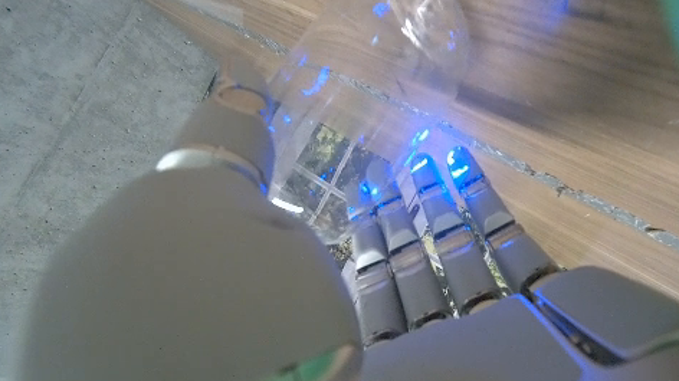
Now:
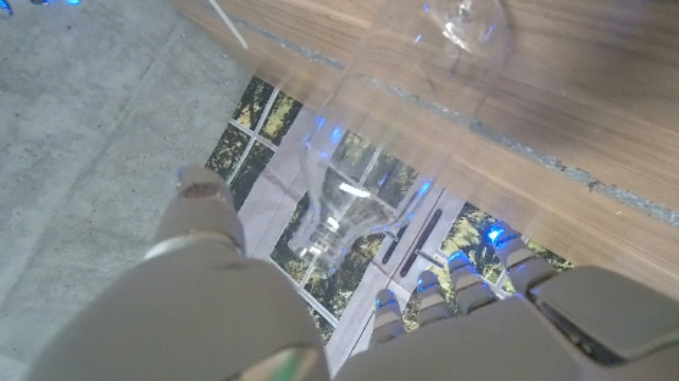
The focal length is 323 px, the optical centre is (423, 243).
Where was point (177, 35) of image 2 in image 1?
[134, 19]
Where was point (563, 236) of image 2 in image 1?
[537, 233]
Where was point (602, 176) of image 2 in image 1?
[569, 182]
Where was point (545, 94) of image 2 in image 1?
[511, 103]
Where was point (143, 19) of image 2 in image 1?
[93, 1]
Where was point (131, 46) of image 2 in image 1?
[82, 31]
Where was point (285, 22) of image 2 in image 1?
[247, 13]
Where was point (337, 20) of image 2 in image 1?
[300, 17]
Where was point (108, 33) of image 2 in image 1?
[54, 17]
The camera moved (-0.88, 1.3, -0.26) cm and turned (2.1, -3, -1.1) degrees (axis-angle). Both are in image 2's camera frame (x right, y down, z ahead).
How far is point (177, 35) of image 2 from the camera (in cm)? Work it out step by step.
Same point in image 1: (134, 19)
Lens distortion: small, but non-square pixels can throw off triangulation
Depth ≈ 70.4 cm
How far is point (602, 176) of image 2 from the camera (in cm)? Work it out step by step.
Same point in image 1: (569, 182)
Lens distortion: small
With the camera's turn undone = (569, 182) rotated by (-2.1, 3, 1.1) degrees = (590, 196)
Disparity in y = 196 - 176 = 20 px
Pixels from centre = 196 - 243 = -47 px
Depth = (focal length * move down - pixels from centre * move ahead) / disparity = (323 * 1.3 - (-47) * (-0.26)) / 20 = (419.9 - 12.22) / 20 = 407.68 / 20 = 20.4 cm
